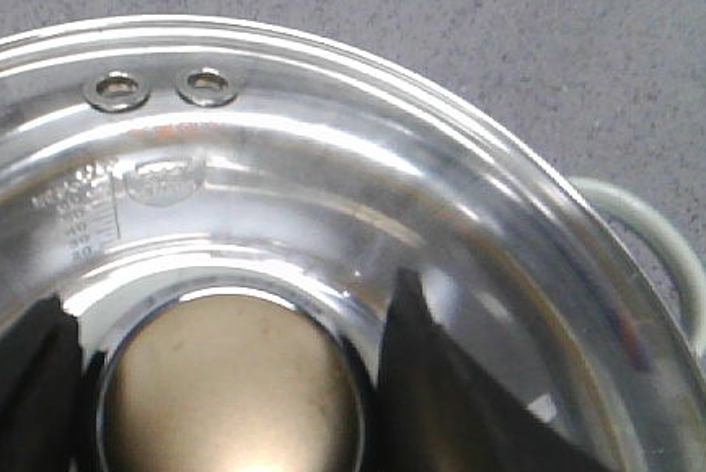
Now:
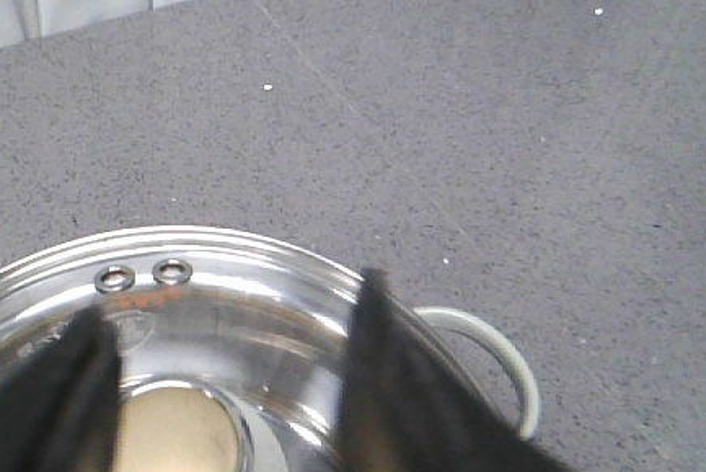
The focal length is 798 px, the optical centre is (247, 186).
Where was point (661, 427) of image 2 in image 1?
out of view
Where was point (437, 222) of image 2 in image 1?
[535, 76]
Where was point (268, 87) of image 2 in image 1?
out of view
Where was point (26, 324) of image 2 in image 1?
[46, 160]
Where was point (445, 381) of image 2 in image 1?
on the gripper
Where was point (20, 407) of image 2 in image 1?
on the gripper
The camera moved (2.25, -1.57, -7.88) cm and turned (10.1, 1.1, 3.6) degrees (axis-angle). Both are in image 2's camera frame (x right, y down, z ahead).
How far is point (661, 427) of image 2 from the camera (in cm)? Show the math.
In image 1: out of view, so can't triangulate
Depth by eye ≈ 43.7 cm
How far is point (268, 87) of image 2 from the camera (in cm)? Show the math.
In image 1: out of view, so can't triangulate
Depth by eye ≈ 61.5 cm
